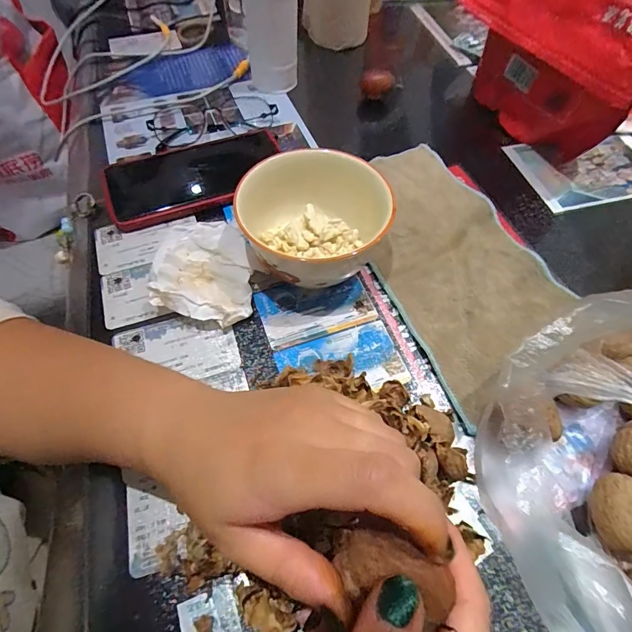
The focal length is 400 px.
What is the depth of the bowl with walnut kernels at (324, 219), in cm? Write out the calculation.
Edges: (234, 212), (395, 212)
True size ≈ 13.0 cm
Apparent size = 395 − 234 = 161 px
Depth = focal length × true size ÷ apparent size = 400 × 13.0 ÷ 161 = 32.3 cm
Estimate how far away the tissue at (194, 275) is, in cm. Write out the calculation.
Edges: (222, 221), (222, 328)
True size ≈ 8.5 cm
Apparent size = 328 − 221 = 107 px
Depth = focal length × true size ÷ apparent size = 400 × 8.5 ÷ 107 = 31.8 cm
